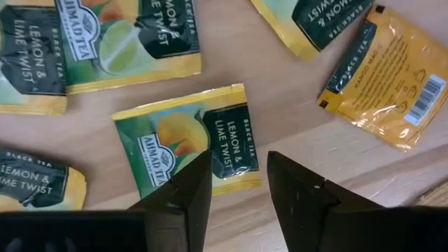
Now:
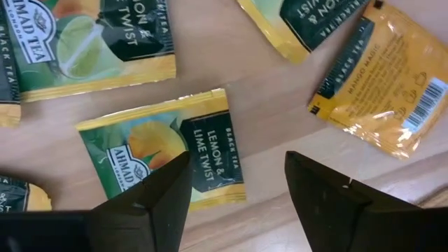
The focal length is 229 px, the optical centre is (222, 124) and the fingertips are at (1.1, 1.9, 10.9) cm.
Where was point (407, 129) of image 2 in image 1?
[408, 122]
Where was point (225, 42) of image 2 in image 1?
[243, 42]
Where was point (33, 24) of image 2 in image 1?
[81, 26]
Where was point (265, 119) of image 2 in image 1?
[279, 111]
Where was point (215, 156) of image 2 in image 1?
[233, 145]
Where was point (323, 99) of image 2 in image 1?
[331, 94]
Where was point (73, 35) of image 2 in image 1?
[114, 36]
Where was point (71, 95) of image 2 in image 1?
[108, 88]
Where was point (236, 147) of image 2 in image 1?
[253, 137]
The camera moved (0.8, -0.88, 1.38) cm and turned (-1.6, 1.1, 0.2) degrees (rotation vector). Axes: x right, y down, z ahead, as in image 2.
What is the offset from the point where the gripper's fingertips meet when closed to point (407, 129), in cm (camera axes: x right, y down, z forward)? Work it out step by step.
In image 1: (408, 122)
Lens distortion: small
Corrected for the turn = (408, 122) rotated by (1.6, -1.1, -0.2) degrees = (401, 115)
Parallax in y = 115 - 129 = -14 px
Pixels from centre = 115 - 124 = -9 px
Depth = (focal length * move down - pixels from centre * move ahead) / parallax = (229 * (-0.88) - (-9) * 1.38) / (-14) = (-201.52 - (-12.42)) / (-14) = -189.1 / (-14) = 13.5 cm
Right of the camera = (x - centre x) * depth / focal length = (407 - 222) * 13.5 / 229 = 10.9 cm
Down from the camera = (y - centre y) * depth / focal length = (129 - 124) * 13.5 / 229 = 0.3 cm
Offset = (right, down, depth) - fingertips = (10.9, 0.3, 13.5) - (1.1, 1.9, 10.9) = (9.8, -1.6, 2.6) cm
Between the fingers? no
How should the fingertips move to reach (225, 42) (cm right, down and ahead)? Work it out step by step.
In image 1: (243, 42)
Lens distortion: small, but the shift is too small to rely on once the turn is undone
Depth by eye ≈ 11.1 cm
Right of the camera = (x - centre x) * depth / focal length = (225 - 222) * 11.1 / 229 = 0.1 cm
Down from the camera = (y - centre y) * depth / focal length = (42 - 124) * 11.1 / 229 = -4.0 cm
Offset = (right, down, depth) - fingertips = (0.1, -4.0, 11.1) - (1.1, 1.9, 10.9) = (-1.0, -5.9, 0.2) cm
Between the fingers? no
